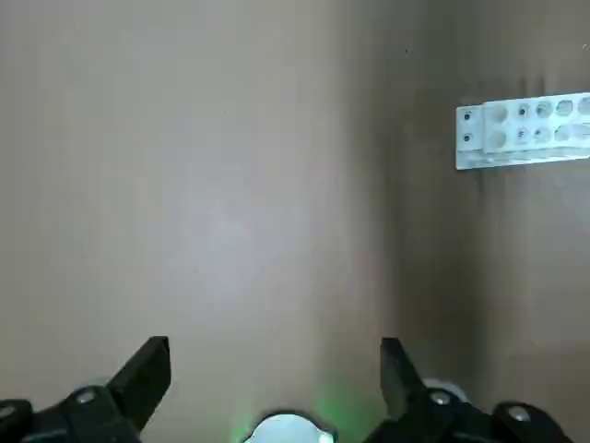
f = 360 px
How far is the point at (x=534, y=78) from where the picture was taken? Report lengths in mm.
About 560 mm.
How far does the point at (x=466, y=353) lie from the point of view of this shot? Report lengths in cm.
67.7 cm.
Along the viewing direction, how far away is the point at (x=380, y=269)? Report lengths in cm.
The depth is 63.6 cm.
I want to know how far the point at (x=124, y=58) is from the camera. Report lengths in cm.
Roughly 55.0 cm from the viewpoint.
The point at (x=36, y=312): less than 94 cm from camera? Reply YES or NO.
YES
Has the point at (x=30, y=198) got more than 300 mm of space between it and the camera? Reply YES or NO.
YES
